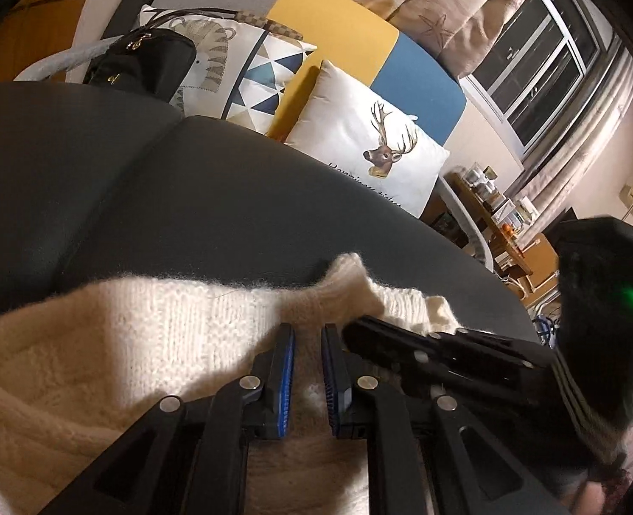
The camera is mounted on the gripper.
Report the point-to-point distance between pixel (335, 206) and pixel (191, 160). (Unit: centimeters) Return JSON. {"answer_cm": 13.7}
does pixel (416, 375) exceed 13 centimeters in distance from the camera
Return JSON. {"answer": false}
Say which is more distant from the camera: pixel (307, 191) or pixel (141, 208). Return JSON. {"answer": "pixel (307, 191)"}
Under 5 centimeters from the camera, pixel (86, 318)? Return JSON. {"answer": false}
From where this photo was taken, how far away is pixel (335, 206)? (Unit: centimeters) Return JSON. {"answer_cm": 24.6}
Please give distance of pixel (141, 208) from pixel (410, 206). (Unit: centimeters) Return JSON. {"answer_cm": 81.6}
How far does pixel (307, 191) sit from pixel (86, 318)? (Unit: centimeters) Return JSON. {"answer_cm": 20.5}
